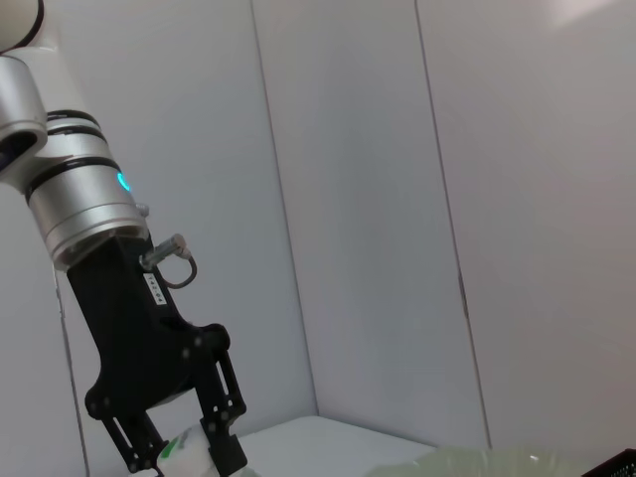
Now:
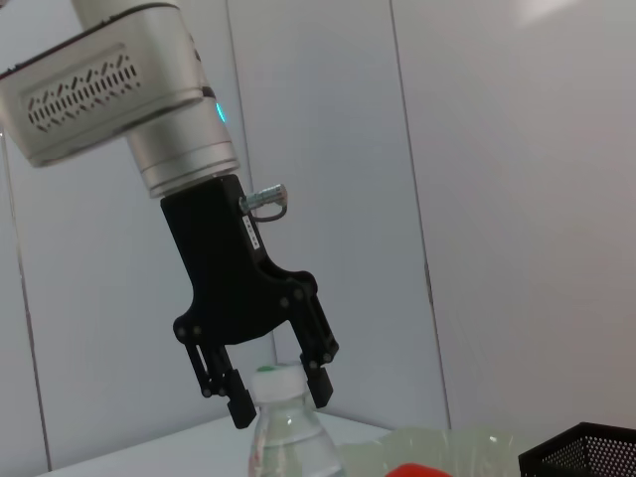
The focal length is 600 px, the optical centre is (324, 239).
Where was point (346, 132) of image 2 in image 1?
[374, 142]
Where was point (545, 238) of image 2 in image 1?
[584, 248]
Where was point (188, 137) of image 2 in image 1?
moved
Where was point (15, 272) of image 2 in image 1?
[52, 291]
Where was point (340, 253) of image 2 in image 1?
[371, 265]
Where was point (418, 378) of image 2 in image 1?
[455, 392]
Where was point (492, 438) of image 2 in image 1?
[533, 457]
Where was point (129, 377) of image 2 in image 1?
hidden
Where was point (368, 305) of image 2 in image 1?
[401, 318]
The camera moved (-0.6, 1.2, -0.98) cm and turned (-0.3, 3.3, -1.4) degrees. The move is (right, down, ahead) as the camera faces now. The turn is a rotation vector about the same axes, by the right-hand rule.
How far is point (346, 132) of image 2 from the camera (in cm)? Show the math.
In image 1: (374, 142)
Lens distortion: small
With the camera's turn undone = (374, 142) rotated by (0.3, -3.3, 1.4) degrees = (342, 140)
Disparity in y = 140 - 132 = 8 px, too small to triangulate
Depth by eye ≈ 78.4 cm
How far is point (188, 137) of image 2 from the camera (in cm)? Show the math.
In image 1: it moved, so can't triangulate
Depth by eye ≈ 29.8 cm
